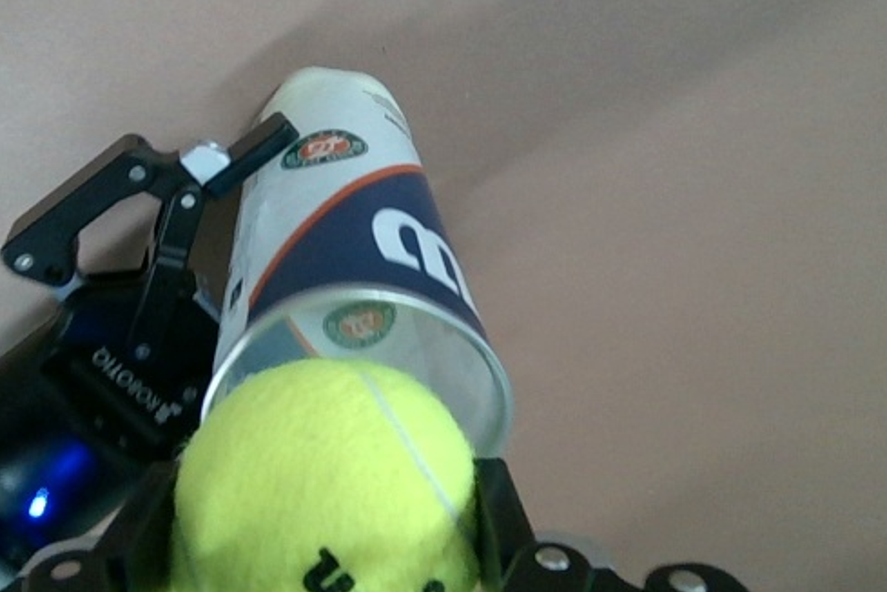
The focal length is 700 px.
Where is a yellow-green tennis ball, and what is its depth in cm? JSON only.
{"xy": [323, 532], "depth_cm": 13.0}
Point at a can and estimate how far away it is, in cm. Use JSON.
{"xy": [343, 266], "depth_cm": 17.3}
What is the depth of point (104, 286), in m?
0.25
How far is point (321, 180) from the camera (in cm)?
21.5
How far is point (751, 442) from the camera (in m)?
0.45
